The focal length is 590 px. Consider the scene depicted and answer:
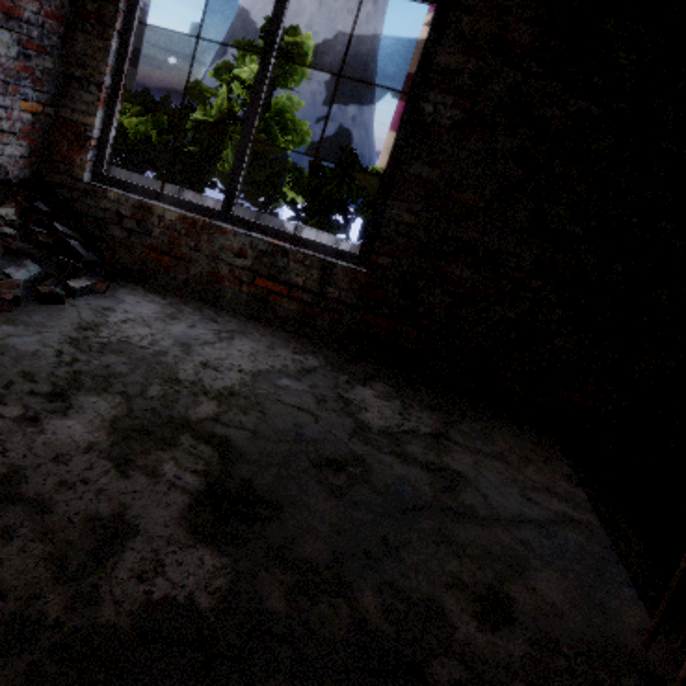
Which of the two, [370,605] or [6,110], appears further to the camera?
[6,110]

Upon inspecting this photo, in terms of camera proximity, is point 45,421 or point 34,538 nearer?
point 34,538

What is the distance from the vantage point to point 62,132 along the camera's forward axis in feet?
15.8

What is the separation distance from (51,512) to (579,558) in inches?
96.0

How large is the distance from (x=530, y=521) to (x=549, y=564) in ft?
1.13

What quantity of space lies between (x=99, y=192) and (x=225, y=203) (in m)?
1.13

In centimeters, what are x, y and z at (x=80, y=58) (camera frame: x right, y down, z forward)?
(-223, -242, 463)

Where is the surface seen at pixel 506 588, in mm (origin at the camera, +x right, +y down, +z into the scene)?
(668, 1009, 2718)

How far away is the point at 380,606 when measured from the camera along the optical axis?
7.66 ft

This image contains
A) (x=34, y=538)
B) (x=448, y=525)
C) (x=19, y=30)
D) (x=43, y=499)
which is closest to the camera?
(x=34, y=538)

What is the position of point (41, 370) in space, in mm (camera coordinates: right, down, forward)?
(-1615, 148, 3078)

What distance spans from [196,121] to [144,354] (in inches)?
780

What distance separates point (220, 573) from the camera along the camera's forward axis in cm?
220

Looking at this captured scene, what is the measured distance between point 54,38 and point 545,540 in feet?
16.3

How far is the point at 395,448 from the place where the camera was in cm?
361

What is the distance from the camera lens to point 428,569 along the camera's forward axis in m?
2.65

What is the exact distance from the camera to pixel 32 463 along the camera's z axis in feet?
7.78

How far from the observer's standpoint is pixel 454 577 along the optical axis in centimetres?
266

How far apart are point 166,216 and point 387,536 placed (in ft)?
10.9

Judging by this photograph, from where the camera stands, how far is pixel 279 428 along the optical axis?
3.37 m

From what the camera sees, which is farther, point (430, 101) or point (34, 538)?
point (430, 101)

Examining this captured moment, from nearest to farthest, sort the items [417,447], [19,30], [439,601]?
[439,601] → [417,447] → [19,30]

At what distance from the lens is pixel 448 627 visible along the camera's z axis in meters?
2.37
